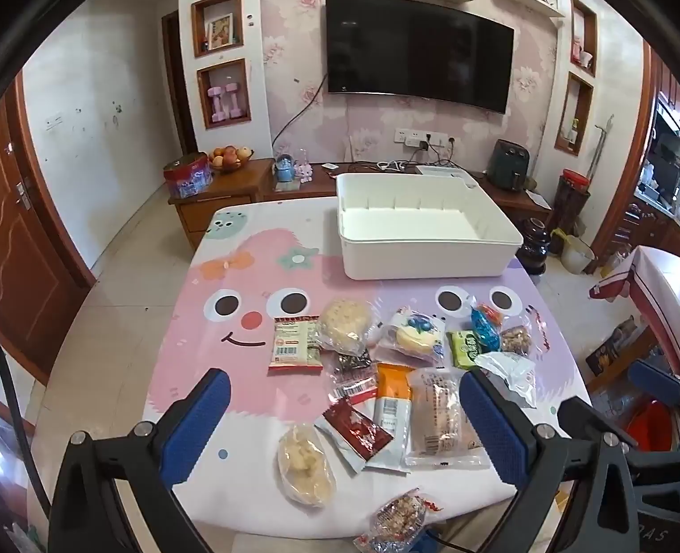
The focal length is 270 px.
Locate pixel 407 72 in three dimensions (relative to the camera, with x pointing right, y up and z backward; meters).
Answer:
(0.362, 1.133, -1.166)

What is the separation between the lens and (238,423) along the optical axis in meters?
0.281

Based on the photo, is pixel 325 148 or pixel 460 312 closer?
pixel 460 312

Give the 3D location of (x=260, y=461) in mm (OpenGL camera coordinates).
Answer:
(-91, -207, -248)

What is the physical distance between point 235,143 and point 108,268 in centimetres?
139.8

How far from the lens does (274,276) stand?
462 millimetres

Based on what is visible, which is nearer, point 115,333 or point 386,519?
point 386,519

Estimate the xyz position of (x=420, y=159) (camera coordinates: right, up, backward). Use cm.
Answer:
(51.3, 75.5, -158.8)

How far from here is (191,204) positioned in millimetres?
1195

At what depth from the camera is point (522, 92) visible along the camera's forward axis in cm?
117.6

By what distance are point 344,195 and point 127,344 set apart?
1.380m

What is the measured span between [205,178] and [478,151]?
1.652 metres

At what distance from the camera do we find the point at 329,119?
1.428 metres

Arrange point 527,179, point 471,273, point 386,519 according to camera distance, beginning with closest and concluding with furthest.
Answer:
point 386,519 < point 471,273 < point 527,179

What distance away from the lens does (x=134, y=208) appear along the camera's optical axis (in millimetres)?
1976

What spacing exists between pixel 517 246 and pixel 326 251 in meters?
0.344

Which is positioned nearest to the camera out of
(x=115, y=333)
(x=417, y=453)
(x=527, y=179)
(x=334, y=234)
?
(x=417, y=453)

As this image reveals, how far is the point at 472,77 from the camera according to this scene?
44.77 inches

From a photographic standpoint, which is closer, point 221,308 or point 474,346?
point 474,346

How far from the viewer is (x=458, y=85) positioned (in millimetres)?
1187

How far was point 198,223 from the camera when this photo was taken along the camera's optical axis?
1.280m

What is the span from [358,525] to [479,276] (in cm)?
43.2

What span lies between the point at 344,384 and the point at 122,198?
2.571 metres
